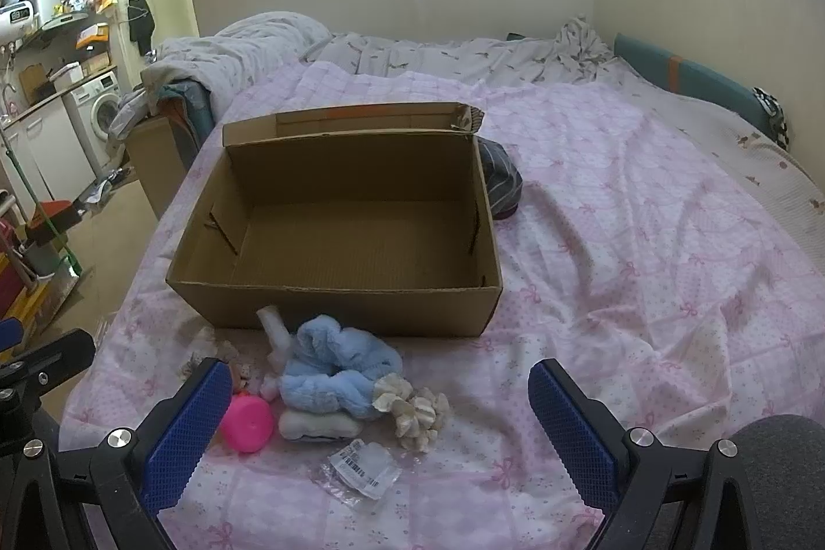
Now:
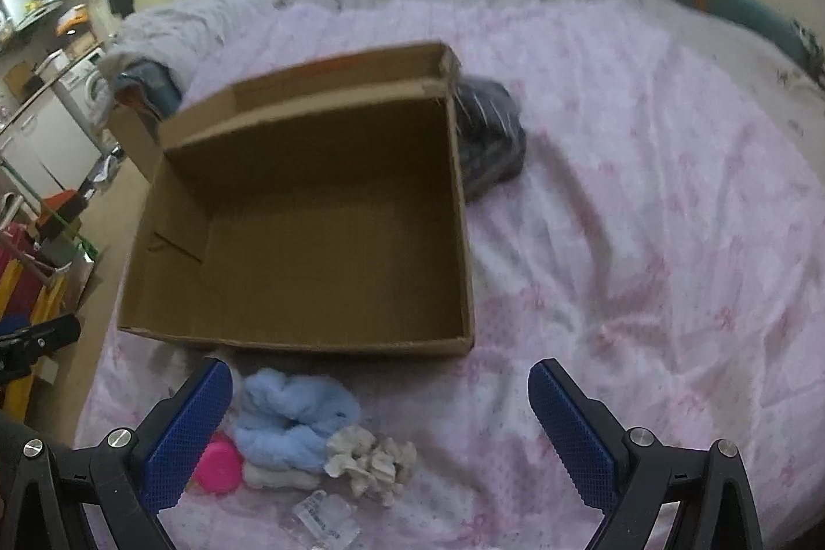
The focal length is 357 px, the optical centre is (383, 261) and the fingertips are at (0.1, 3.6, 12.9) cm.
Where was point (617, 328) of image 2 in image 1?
[600, 315]
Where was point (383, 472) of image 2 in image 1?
[425, 411]
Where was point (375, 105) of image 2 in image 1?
[411, 135]
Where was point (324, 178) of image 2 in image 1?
[358, 195]
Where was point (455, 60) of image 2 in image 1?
[476, 112]
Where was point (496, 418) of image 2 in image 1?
[514, 372]
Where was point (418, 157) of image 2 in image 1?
[440, 184]
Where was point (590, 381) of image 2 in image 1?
[584, 345]
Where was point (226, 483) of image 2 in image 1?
[256, 438]
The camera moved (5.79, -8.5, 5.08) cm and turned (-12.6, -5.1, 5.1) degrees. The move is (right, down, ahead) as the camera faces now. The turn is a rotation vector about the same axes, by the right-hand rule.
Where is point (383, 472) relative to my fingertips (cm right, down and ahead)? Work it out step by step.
In image 1: (425, 411)
Lens distortion: too large to triangulate
Depth by eye ~ 19.9 cm
Right of the camera ~ 0.0 cm
Down from the camera ~ 13.4 cm
From the fingertips = (right, down, depth) - fingertips = (0.0, 13.4, 19.9) - (0.1, 3.6, 12.9) = (-0.1, 9.8, 7.0) cm
If I closed now, would that point be between the fingertips? no
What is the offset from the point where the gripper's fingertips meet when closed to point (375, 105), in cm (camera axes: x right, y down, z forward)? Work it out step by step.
In image 1: (411, 135)
Lens distortion: small
Without the rotation = (411, 135) rotated by (12.6, 5.1, -5.1) degrees = (432, 32)
Disparity in y = 32 - 105 = -73 px
Pixels from centre = 32 - 261 = -229 px
Depth = (focal length * move down - pixels from centre * move ahead) / disparity = (357 * (-8.5) - (-229) * 5.08) / (-73) = (-3034.5 - (-1163.32)) / (-73) = -1871.18 / (-73) = 25.6 cm
Right of the camera ~ -0.6 cm
Down from the camera ~ -11.9 cm
From the fingertips = (right, down, depth) - fingertips = (-0.6, -11.9, 25.6) - (0.1, 3.6, 12.9) = (-0.7, -15.5, 12.7) cm
If I closed now, would that point be between the fingertips? no
